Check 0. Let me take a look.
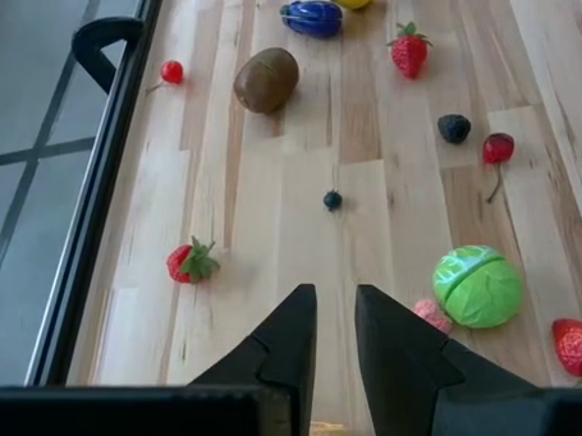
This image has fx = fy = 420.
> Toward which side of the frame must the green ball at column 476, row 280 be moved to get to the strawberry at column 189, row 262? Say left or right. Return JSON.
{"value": "left"}
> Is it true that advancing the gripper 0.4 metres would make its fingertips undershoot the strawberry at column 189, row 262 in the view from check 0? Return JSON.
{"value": false}
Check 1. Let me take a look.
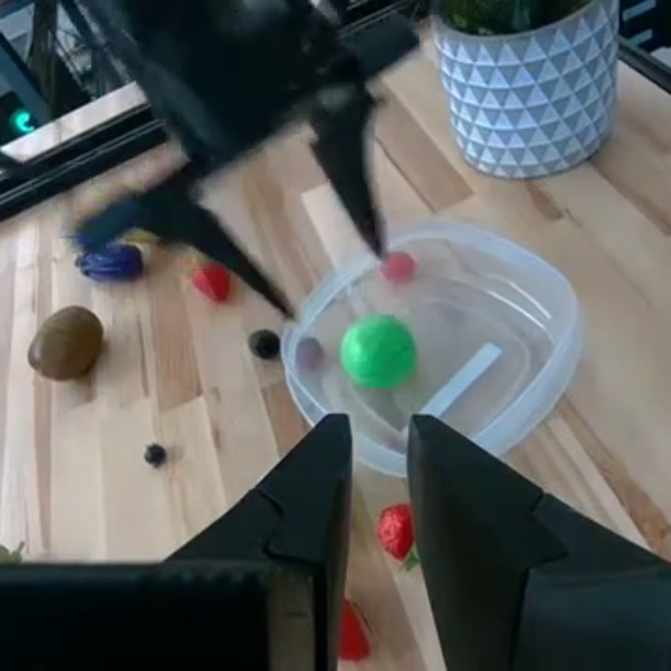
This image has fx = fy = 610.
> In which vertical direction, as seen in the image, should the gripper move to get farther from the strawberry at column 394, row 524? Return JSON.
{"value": "up"}
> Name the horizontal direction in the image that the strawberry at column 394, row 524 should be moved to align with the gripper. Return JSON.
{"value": "left"}
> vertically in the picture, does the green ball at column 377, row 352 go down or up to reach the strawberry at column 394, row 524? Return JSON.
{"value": "down"}
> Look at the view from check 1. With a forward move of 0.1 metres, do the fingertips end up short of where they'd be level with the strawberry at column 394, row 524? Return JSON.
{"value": true}
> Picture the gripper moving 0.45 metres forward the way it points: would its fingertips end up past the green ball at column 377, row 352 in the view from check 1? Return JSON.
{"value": true}
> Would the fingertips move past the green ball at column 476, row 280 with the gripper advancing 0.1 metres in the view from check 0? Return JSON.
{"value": false}
